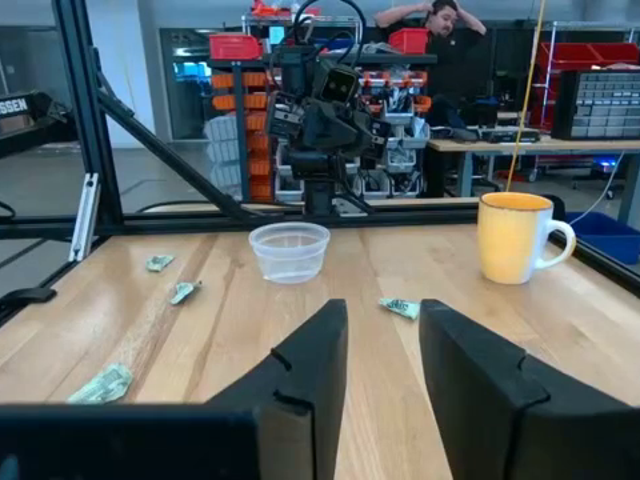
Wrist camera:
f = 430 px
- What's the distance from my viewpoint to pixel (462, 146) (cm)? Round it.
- Looks like 221 cm.
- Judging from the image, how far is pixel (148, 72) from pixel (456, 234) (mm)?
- Roughly 5083 mm in a straight line.
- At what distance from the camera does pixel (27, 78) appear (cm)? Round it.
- I'd estimate 496 cm.
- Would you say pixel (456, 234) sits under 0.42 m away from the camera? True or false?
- false
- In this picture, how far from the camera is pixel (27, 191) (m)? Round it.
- Looks like 3.74 m.
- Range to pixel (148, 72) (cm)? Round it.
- It's about 492 cm away.
